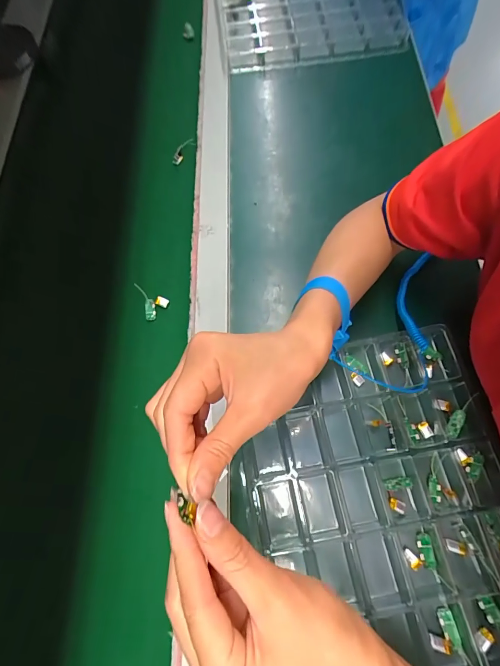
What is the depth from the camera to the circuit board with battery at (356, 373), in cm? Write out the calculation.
Edges: (346, 354), (363, 383)
Real span parallel to the image plane ≈ 3.6 cm
Span in the image = √((363 − 346)² + (383 − 354)²) = 34 px
Focal length ≈ 350 px
Distance = focal length × real span ÷ span in the image = 350 × 3.6 ÷ 34 = 37.1 cm
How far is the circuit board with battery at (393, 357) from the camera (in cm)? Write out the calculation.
Edges: (380, 355), (408, 355)
Real span parallel to the image plane ≈ 3.1 cm
Span in the image = 408 − 380 = 28 px
Distance = focal length × real span ÷ span in the image = 350 × 3.1 ÷ 28 = 38.8 cm
